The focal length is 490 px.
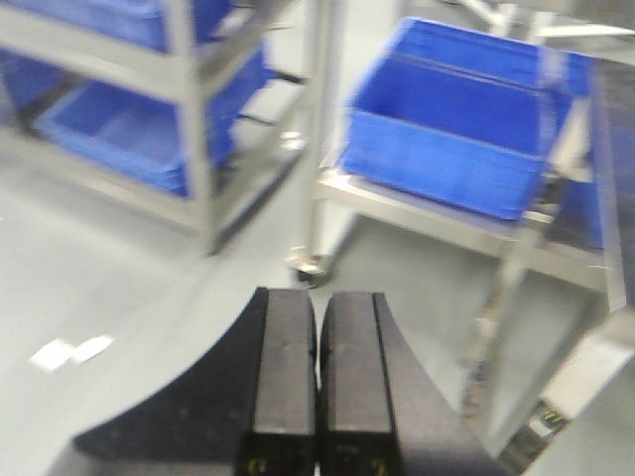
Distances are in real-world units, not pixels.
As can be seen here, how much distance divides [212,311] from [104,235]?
421mm

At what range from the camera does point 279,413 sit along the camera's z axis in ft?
0.251

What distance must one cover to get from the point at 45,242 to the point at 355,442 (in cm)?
145.2

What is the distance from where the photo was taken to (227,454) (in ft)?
0.205

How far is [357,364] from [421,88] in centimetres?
124.1

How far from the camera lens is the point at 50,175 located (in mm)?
1548

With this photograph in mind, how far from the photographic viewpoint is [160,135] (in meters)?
1.442

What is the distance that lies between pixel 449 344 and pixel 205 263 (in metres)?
0.635

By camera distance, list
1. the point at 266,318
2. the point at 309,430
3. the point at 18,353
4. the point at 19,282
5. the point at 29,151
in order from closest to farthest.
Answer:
1. the point at 309,430
2. the point at 266,318
3. the point at 18,353
4. the point at 19,282
5. the point at 29,151

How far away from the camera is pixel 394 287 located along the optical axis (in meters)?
1.301

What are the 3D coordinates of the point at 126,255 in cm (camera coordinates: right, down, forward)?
(-47.6, 11.0, 130.8)

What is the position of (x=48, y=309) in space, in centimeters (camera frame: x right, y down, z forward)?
(-61.9, 23.2, 118.7)

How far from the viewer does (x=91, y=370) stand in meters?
1.083

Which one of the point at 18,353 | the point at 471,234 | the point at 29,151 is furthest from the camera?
the point at 29,151

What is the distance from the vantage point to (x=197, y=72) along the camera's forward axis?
1.019m

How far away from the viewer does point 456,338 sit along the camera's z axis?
119.3cm

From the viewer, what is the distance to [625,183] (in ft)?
1.903

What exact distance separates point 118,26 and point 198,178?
1.167 ft

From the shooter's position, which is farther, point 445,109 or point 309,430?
point 445,109

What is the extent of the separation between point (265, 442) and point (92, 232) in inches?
56.02

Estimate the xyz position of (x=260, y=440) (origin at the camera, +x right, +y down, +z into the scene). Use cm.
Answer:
(-0.7, 3.3, 7.2)

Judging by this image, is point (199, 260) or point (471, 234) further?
point (199, 260)
